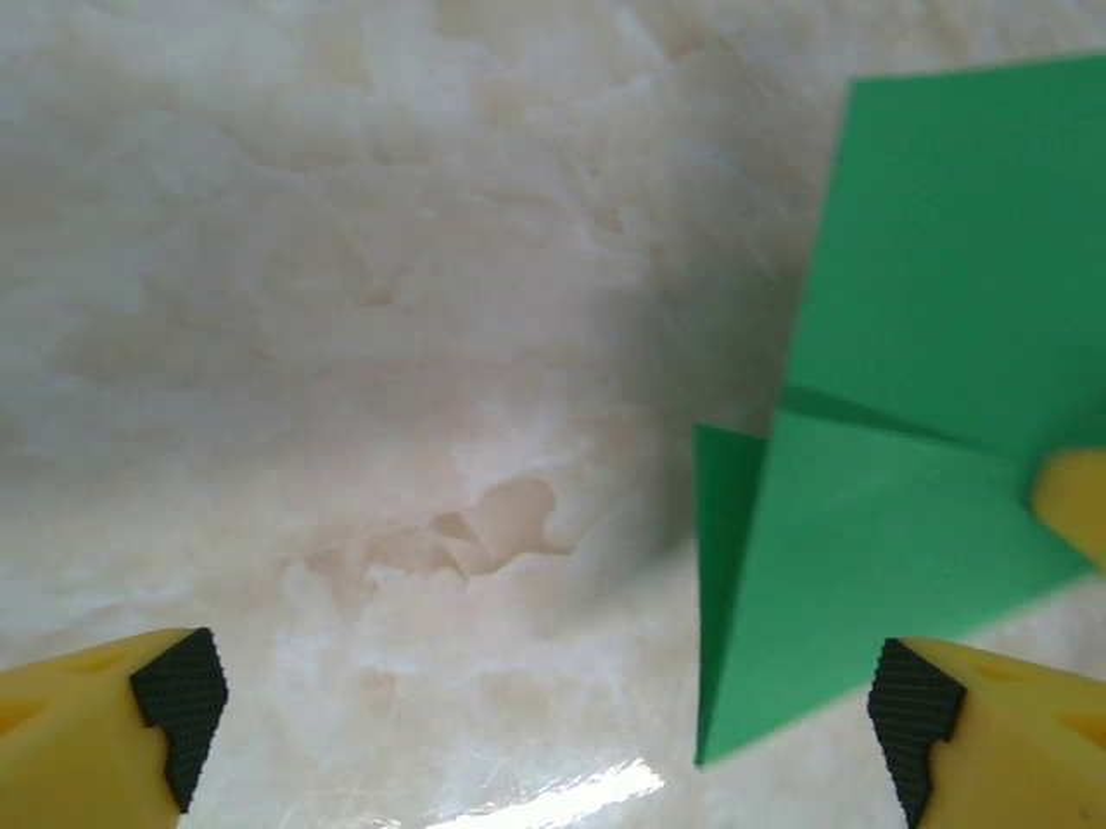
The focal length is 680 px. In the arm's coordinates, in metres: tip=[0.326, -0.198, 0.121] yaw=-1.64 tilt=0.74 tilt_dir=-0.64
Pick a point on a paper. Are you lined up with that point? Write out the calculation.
Paper: at (916, 346)
Going straight down, the gripper lands at: (376, 593)
Offset right in the image ≈ 0.110 m
Offset up in the image ≈ 0.063 m
Image right, in the arm's axes = (cos(yaw), sin(yaw)) = (cos(-1.64), sin(-1.64)) = (-0.069, -0.998)
Image up, in the arm's axes = (-sin(yaw), cos(yaw)) = (0.998, -0.069)
Move = offset right × image right + offset up × image up = 0.110 × (-0.069, -0.998) + 0.063 × (0.998, -0.069) = (0.055, -0.114) m
Target = tip + move = (0.326, -0.198) + (0.055, -0.114) = (0.381, -0.312) m
Length of the move = √(0.055² + (-0.114)²) = 0.127 m
Lined up (within 0.02 m)? 0.127 ≥ 0.02, so no
